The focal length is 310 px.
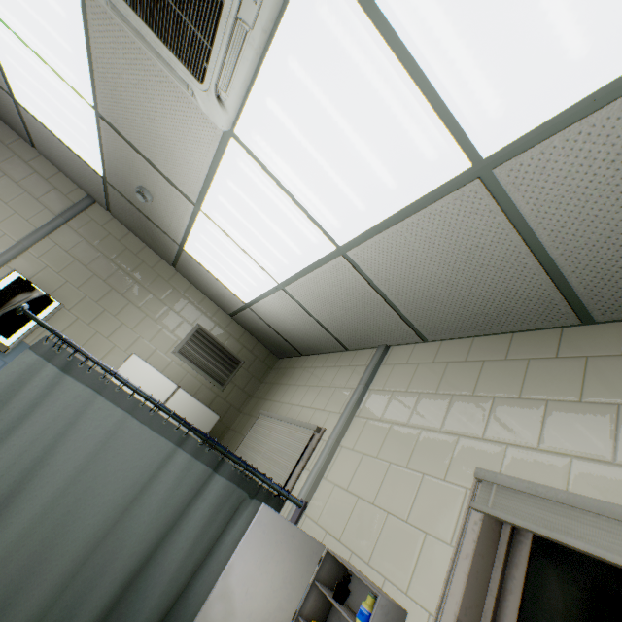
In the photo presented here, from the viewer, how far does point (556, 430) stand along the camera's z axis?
1.35 m

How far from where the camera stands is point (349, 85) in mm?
1310

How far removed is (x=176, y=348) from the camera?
408 centimetres

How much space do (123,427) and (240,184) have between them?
5.39 ft

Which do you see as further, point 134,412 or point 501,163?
point 134,412

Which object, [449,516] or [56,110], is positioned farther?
[56,110]

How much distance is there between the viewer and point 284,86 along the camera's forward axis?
1466 mm

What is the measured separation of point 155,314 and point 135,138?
2220 millimetres

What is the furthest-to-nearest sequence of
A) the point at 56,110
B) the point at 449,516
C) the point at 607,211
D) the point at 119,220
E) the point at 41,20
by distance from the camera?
the point at 119,220, the point at 56,110, the point at 41,20, the point at 449,516, the point at 607,211

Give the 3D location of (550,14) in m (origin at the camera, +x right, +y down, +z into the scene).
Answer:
(0.68, -0.85, 0.89)

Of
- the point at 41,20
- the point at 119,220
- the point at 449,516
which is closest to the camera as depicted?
the point at 449,516

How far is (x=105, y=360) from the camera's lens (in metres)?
3.69

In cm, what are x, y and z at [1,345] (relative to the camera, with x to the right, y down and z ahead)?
(-316, 35, 318)

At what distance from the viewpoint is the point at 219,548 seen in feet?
4.85

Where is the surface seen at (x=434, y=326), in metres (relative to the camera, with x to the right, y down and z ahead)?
(0.88, 0.11, 2.20)

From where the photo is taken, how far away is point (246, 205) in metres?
2.32

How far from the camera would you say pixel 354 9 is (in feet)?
3.65

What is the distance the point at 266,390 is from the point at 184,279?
1.90 metres

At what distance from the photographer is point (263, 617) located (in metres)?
1.39

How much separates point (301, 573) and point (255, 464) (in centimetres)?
153

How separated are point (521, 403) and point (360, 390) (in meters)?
1.20

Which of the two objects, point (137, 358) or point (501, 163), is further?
point (137, 358)

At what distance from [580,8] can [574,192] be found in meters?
0.56
